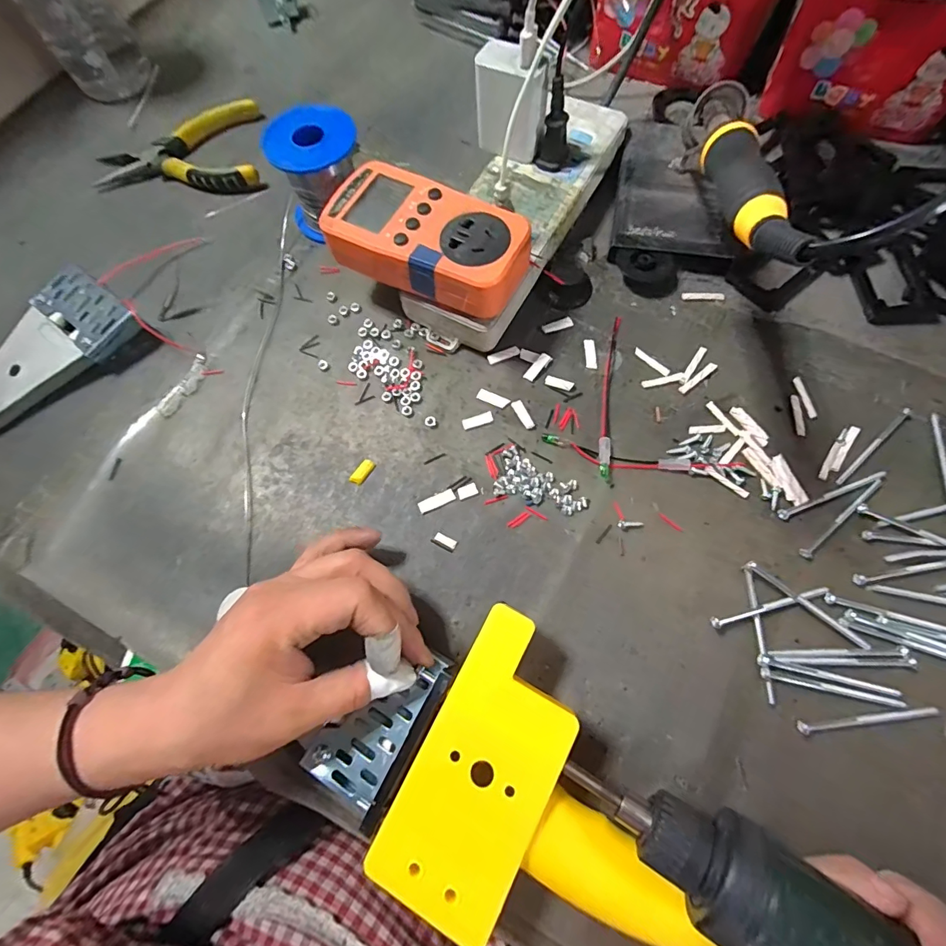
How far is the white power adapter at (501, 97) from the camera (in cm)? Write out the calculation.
Edge pixels: (517, 44), (512, 160)
Real size ≈ 8.1 cm
Apparent size = √((517 − 512)² + (160 − 44)²) = 116 px
Focal length ≈ 450 px
Distance from the camera = focal length × real size ÷ apparent size = 450 × 8.1 ÷ 116 = 31.4 cm
